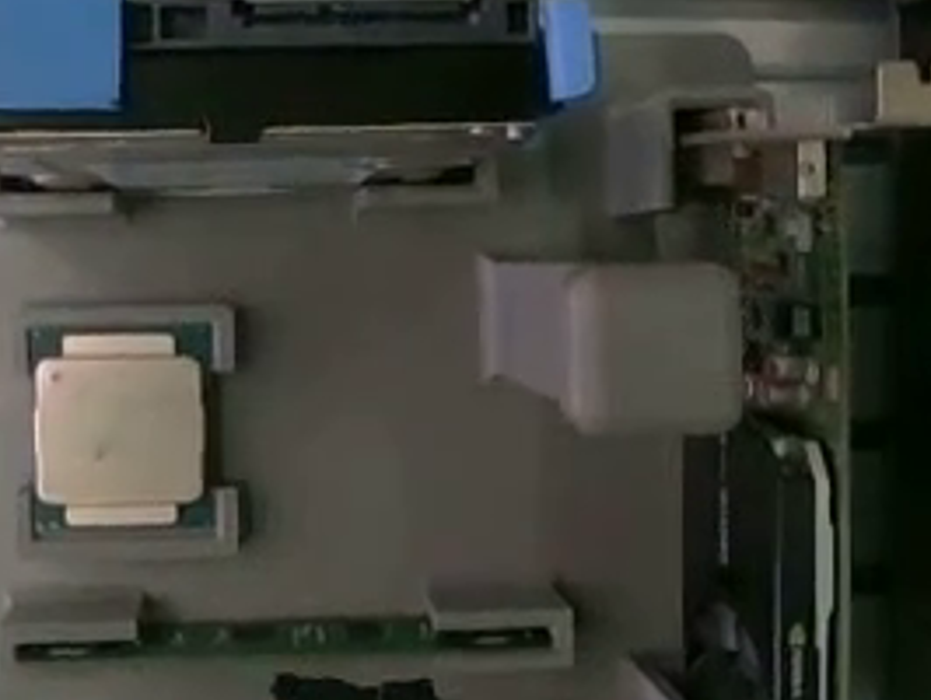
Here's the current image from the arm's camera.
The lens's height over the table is 37.3 cm.
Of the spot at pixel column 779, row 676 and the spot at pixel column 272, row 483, the spot at pixel column 272, row 483 is lower.
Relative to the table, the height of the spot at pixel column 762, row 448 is 6.7 cm.
